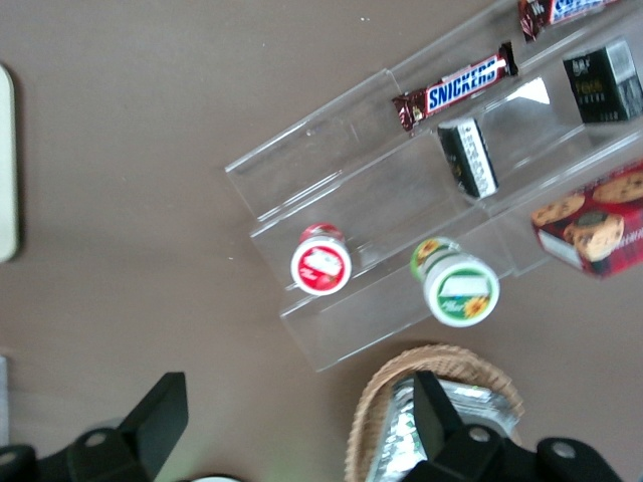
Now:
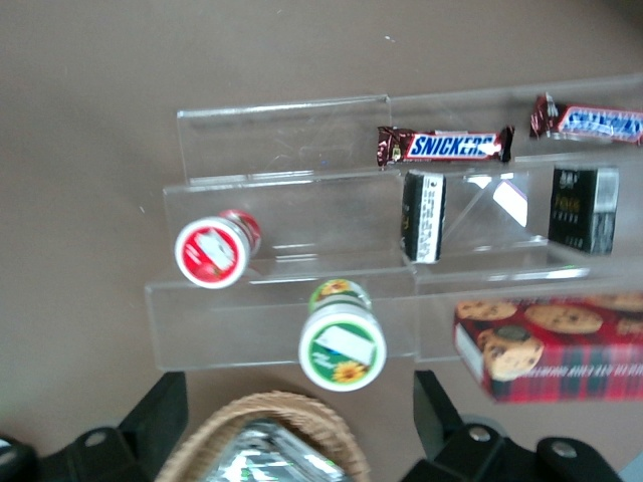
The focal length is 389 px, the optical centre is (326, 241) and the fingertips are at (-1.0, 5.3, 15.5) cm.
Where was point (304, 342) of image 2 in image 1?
[432, 300]
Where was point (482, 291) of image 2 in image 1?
[545, 194]
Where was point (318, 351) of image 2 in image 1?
[446, 302]
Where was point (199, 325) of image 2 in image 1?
[332, 325]
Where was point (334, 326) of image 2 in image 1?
[449, 278]
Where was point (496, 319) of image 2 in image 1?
[572, 213]
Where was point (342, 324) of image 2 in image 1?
[454, 273]
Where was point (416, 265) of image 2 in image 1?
[482, 200]
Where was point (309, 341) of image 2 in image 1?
[436, 298]
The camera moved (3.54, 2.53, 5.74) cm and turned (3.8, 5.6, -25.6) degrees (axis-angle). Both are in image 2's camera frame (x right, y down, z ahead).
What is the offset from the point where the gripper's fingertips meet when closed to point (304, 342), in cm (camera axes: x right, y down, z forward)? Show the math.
Match in image 1: (432, 300)
Lens distortion: small
Without the rotation = (432, 300) rotated by (-3.8, -5.6, 25.6) degrees = (353, 356)
Parallax in x = 353 − 304 = 49 px
Pixels from centre = 353 − 326 = 27 px
Depth = (focal length × move right − pixels from centre × move ahead) ÷ parallax = (389 × 3.54 − 27 × 5.74) ÷ 49 = (1377.06 − 154.98) ÷ 49 = 1222.08 ÷ 49 = 24.9 cm
Right of the camera = (x − centre x) × depth ÷ focal length = (304 − 326) × 24.9 ÷ 389 = -1.4 cm
Down from the camera = (y − centre y) × depth ÷ focal length = (342 − 241) × 24.9 ÷ 389 = 6.5 cm
Offset = (right, down, depth) − fingertips = (-1.4, 6.5, 24.9) − (-1.0, 5.3, 15.5) = (-0.4, 1.2, 9.4) cm
Between the fingers? no
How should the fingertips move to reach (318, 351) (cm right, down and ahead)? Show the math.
Match in image 1: (446, 302)
Lens distortion: small
Without the rotation = (446, 302) rotated by (-3.8, -5.6, 25.6) degrees = (365, 364)
Parallax in x = 365 − 318 = 47 px
Pixels from centre = 365 − 326 = 39 px
Depth = (focal length × move right − pixels from centre × move ahead) ÷ parallax = (389 × 3.54 − 39 × 5.74) ÷ 47 = (1377.06 − 223.86) ÷ 47 = 1153.2 ÷ 47 = 24.5 cm
Right of the camera = (x − centre x) × depth ÷ focal length = (318 − 326) × 24.5 ÷ 389 = -0.5 cm
Down from the camera = (y − centre y) × depth ÷ focal length = (351 − 241) × 24.5 ÷ 389 = 6.9 cm
Offset = (right, down, depth) − fingertips = (-0.5, 6.9, 24.5) − (-1.0, 5.3, 15.5) = (0.5, 1.6, 9.0) cm
Between the fingers? no
